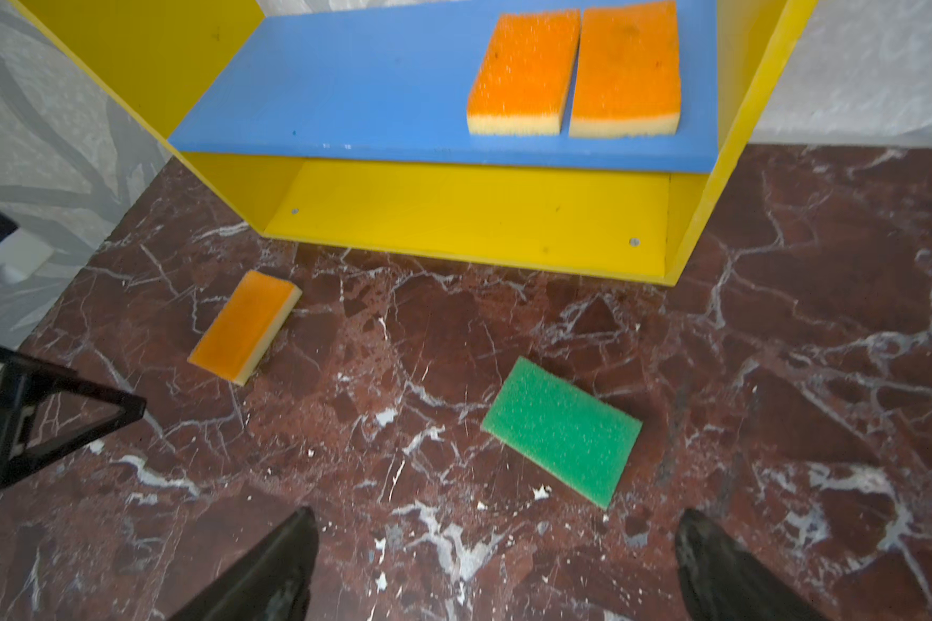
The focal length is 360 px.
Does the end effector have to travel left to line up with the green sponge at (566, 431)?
nope
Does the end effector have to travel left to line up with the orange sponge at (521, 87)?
nope
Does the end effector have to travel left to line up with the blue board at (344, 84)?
yep
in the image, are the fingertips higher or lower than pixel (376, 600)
higher
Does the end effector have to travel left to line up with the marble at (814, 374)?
nope
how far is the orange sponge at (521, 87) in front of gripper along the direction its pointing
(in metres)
approximately 0.242 m
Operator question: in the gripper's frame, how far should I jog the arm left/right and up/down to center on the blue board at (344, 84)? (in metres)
left 0.146 m and up 0.123 m
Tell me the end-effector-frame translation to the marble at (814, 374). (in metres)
right 0.265 m, down 0.082 m and forward 0.187 m
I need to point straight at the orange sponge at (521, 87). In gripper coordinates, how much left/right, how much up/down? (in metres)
right 0.018 m and up 0.113 m
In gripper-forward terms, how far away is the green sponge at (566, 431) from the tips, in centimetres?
approximately 16.0 cm
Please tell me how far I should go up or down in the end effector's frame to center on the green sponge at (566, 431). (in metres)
down 0.117 m
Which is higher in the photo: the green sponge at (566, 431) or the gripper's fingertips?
the green sponge at (566, 431)
